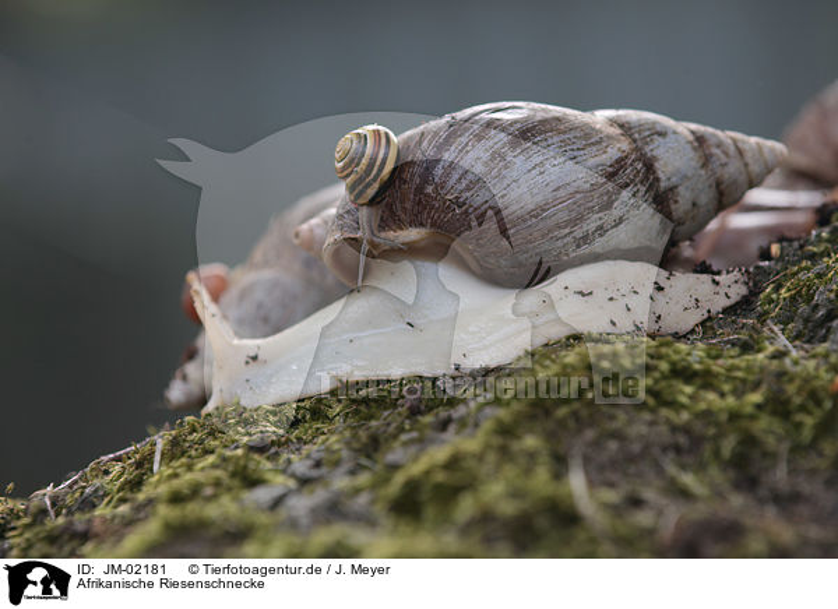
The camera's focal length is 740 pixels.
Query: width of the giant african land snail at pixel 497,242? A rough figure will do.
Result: Looks like 53 mm.
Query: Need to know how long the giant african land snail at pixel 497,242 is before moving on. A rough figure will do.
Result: Approximately 135 mm.
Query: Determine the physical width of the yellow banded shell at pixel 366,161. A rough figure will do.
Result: That'd be about 18 mm.
